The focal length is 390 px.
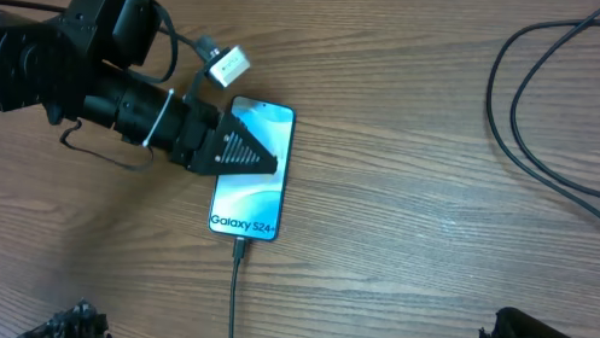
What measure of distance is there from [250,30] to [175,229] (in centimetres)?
27.6

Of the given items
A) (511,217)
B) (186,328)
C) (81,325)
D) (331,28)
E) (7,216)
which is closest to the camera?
(81,325)

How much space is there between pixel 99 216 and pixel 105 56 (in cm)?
24.1

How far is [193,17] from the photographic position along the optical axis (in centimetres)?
56.1

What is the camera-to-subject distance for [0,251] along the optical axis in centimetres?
53.9

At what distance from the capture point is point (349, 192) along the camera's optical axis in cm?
43.0

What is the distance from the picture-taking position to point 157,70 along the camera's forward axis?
0.551 meters

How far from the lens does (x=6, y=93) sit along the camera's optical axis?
280 millimetres

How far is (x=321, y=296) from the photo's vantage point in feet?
1.334

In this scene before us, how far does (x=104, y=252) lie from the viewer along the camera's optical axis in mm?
493

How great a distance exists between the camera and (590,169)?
372mm

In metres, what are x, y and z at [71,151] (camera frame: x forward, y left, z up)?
(0.553, 0.321, 0.024)

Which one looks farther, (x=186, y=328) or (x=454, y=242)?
(x=186, y=328)

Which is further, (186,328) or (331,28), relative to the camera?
(331,28)

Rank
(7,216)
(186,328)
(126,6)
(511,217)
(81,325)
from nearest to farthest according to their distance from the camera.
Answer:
(81,325), (126,6), (511,217), (186,328), (7,216)

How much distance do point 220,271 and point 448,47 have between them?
1.191ft

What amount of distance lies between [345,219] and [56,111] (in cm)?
29.2

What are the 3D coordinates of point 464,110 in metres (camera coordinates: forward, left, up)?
(0.421, -0.177, 0.063)

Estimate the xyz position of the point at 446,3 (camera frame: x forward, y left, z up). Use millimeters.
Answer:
(462, -172, 195)

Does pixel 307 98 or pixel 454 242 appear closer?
pixel 454 242

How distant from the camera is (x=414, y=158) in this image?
42.1 cm

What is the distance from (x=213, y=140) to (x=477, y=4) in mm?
338

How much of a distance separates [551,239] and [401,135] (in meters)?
0.177
